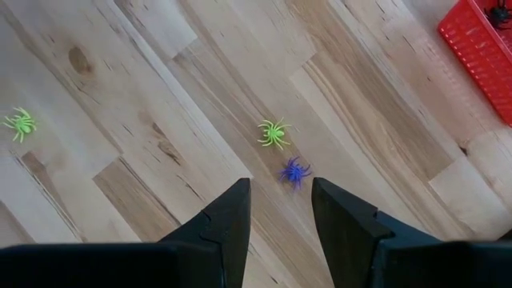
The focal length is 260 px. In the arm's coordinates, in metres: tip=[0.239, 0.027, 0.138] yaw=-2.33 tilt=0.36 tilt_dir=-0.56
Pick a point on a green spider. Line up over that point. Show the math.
Green spider: pixel (274, 133)
Going straight down, the gripper lands at: (281, 161)
Gap right in the picture ≈ -0.007 m
Gap up in the picture ≈ 0.028 m
Picture right, in the arm's axes = (cos(yaw), sin(yaw)) = (cos(-2.33), sin(-2.33)) = (-0.688, -0.725)
Picture up, in the arm's axes = (-sin(yaw), cos(yaw)) = (0.725, -0.688)
Move = gap right · picture right + gap up · picture up = -0.007 · (-0.688, -0.725) + 0.028 · (0.725, -0.688) = (0.025, -0.014) m
Goal = tip + move = (0.239, 0.027) + (0.025, -0.014) = (0.264, 0.013) m
Length of the move = √(0.025² + (-0.014)²) = 0.029 m
Lined up to begin with (within 0.02 m)? 0.029 ≥ 0.02, so no
